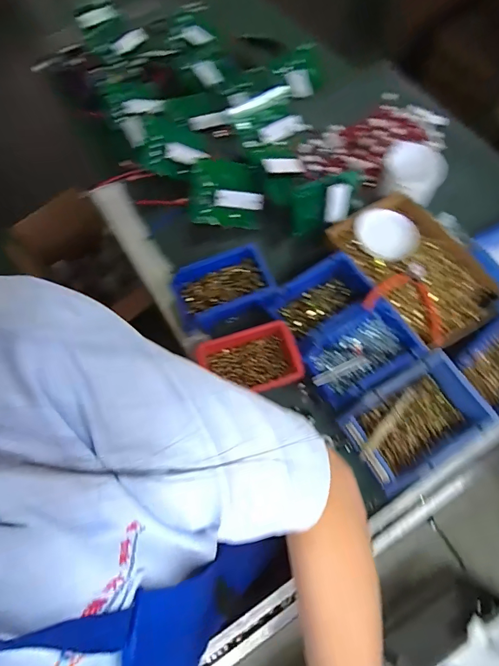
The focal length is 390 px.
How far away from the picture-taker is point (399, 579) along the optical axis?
55.9 centimetres

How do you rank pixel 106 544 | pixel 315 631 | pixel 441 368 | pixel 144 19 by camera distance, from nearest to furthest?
pixel 106 544 → pixel 315 631 → pixel 441 368 → pixel 144 19

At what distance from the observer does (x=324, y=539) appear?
1.052ft

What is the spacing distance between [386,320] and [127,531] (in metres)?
0.513

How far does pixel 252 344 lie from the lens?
644 mm

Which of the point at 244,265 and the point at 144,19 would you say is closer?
the point at 244,265

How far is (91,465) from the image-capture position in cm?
17.5

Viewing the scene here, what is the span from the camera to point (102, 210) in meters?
0.773

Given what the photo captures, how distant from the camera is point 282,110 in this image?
88.3 centimetres

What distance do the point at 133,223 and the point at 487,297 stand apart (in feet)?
2.163

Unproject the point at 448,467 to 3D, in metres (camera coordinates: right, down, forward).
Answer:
(0.311, 0.207, 0.612)

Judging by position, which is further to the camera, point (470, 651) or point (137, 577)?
point (470, 651)

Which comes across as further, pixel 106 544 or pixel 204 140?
pixel 204 140

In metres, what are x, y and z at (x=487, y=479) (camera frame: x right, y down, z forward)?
(0.364, 0.221, 0.597)

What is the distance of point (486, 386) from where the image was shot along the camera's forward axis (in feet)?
1.965

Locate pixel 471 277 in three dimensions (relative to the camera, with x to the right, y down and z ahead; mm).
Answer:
(374, -96, 642)

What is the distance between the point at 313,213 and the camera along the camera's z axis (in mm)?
678

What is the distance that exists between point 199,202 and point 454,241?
0.468 metres

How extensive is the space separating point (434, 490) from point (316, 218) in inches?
18.90

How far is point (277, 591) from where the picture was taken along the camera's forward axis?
0.565 m

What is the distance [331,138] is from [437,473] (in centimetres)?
67.2

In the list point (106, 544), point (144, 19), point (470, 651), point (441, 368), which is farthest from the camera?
point (144, 19)

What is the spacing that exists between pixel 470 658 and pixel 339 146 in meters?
0.831
